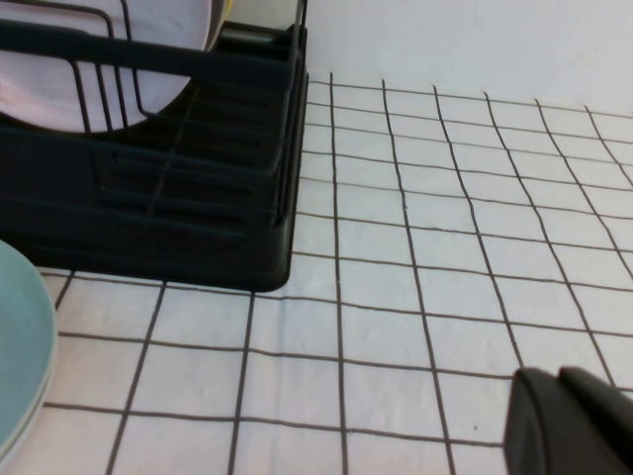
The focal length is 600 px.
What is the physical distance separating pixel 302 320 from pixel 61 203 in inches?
6.08

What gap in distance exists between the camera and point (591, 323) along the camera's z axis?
0.39 metres

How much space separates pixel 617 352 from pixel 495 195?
159 mm

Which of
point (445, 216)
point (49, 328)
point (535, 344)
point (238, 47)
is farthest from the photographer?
point (238, 47)

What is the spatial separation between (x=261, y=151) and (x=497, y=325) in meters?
0.22

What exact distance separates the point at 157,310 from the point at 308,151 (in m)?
0.21

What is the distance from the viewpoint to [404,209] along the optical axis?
0.45 m

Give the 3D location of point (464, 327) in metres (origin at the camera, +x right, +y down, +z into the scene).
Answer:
(0.097, 0.051, 0.371)

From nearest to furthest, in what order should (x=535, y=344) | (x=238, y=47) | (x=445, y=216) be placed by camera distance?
(x=535, y=344)
(x=445, y=216)
(x=238, y=47)

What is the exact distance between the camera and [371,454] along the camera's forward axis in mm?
301

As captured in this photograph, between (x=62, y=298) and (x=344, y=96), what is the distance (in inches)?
13.42

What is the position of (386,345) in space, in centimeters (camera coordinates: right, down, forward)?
(4.6, 6.0, 35.2)

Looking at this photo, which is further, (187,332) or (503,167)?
(503,167)

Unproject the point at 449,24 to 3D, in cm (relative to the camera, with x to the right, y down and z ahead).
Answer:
(13.5, -21.2, 57.8)

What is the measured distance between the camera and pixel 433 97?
602 millimetres

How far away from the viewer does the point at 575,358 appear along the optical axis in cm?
36.7

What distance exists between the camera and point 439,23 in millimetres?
577

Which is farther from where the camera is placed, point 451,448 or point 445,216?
point 445,216

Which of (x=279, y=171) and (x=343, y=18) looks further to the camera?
(x=343, y=18)

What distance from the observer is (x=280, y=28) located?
57.9cm

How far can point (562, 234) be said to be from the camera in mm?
459

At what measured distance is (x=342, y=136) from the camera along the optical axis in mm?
524

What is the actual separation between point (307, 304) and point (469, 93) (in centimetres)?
36.0
